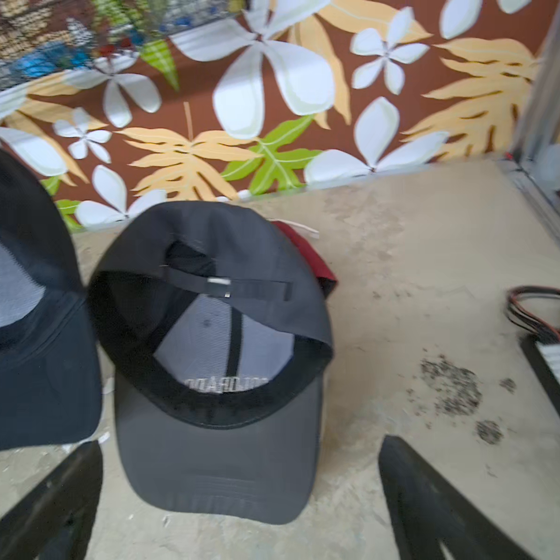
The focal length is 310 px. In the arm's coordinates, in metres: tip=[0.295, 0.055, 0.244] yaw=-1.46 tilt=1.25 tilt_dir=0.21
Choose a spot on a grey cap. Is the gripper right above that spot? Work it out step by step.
Grey cap: pixel (219, 451)
Spot straight below the gripper: (318, 554)
Error right in the picture ≈ -0.069 m
Error up in the picture ≈ 0.060 m
Picture right, in the arm's axes = (cos(yaw), sin(yaw)) = (cos(-1.46), sin(-1.46)) = (0.111, -0.994)
Picture up, in the arm's axes = (-sin(yaw), cos(yaw)) = (0.994, 0.111)
Move = error right * picture right + error up * picture up = -0.069 * (0.111, -0.994) + 0.060 * (0.994, 0.111) = (0.052, 0.075) m
Goal = tip + move = (0.295, 0.055) + (0.052, 0.075) = (0.347, 0.130) m
Length of the move = sqrt(0.052^2 + 0.075^2) = 0.091 m
Lined up (within 0.02 m)? 0.091 >= 0.02, so no
